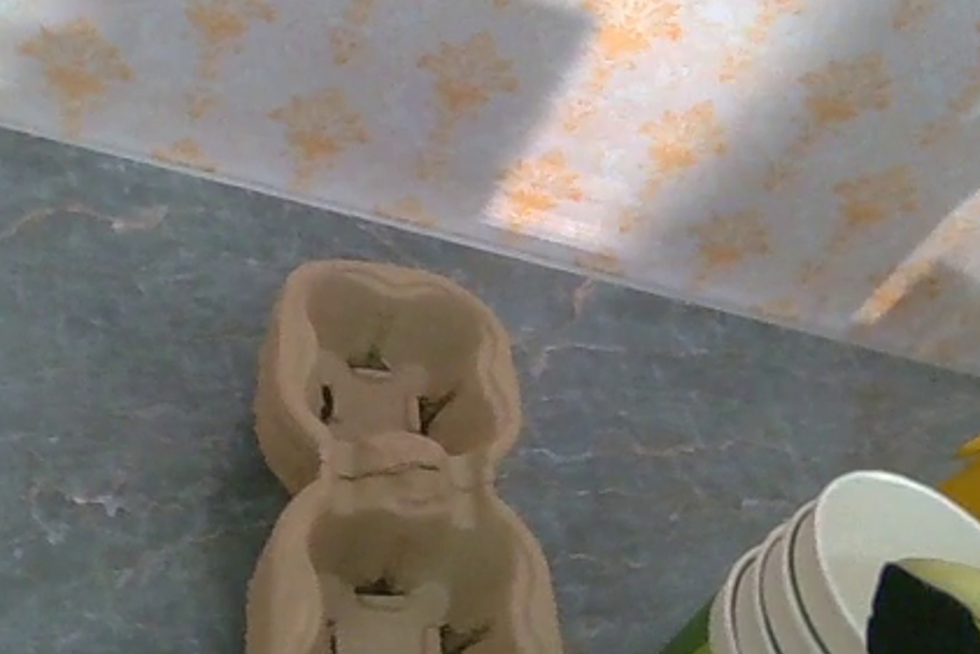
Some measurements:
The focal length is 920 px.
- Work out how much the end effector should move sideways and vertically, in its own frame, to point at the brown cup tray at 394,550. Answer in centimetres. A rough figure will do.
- Aligning the claw with the brown cup tray at 394,550 in the gripper frame takes 1 cm to the left and 18 cm down.
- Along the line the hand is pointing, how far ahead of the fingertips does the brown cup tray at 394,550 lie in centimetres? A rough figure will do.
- Roughly 20 cm.
